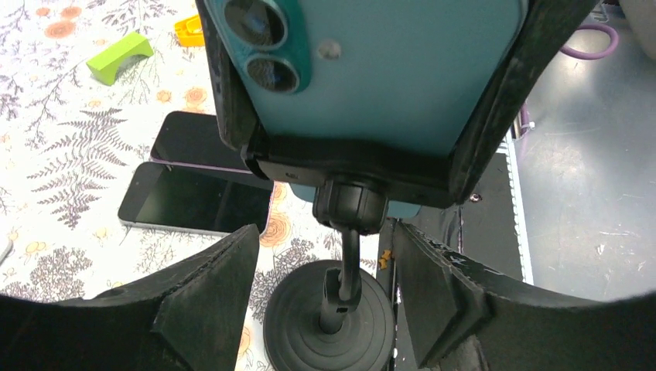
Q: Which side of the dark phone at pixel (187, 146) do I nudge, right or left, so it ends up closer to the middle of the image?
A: Left.
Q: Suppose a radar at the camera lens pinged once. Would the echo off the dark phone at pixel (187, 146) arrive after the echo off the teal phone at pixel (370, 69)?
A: Yes.
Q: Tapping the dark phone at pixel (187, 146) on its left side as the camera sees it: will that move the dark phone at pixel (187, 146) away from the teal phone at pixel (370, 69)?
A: No.
